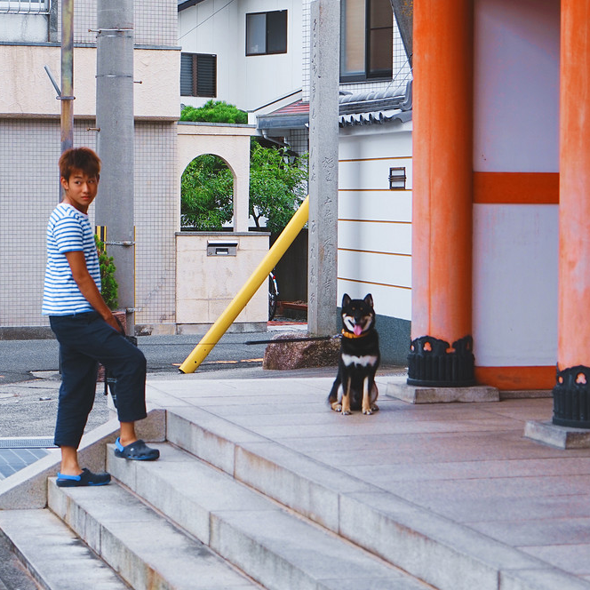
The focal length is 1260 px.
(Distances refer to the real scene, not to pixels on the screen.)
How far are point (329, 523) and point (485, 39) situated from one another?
12.5 feet

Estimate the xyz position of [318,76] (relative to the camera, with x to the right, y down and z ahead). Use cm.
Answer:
(25, -227, 1306)

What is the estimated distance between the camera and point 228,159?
21.0 m

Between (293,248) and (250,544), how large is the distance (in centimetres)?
2101

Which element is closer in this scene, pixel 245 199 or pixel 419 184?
pixel 419 184

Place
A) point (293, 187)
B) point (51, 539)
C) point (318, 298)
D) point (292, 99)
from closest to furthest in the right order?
point (51, 539), point (318, 298), point (293, 187), point (292, 99)

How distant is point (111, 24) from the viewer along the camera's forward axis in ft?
36.5

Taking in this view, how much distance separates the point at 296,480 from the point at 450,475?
71cm

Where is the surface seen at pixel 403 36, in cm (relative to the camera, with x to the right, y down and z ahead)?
(91, -216, 1051)

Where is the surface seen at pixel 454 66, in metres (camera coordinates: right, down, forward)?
(1.01, -1.45, 7.98)

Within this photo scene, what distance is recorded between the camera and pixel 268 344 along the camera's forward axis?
44.0 feet

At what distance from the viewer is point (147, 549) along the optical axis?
6013 mm

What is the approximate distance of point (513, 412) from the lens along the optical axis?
25.3 feet

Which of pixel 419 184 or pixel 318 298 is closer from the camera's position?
pixel 419 184

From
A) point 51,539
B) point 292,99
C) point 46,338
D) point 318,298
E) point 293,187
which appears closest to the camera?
point 51,539

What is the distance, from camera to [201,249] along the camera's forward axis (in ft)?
64.3

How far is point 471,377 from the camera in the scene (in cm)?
822

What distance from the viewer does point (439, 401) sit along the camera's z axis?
8089mm

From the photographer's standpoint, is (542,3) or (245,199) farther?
(245,199)

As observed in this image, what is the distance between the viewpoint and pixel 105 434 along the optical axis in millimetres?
7748

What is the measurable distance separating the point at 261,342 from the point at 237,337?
6.95 m

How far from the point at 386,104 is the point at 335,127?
0.90 metres

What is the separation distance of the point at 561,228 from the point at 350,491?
6.77ft
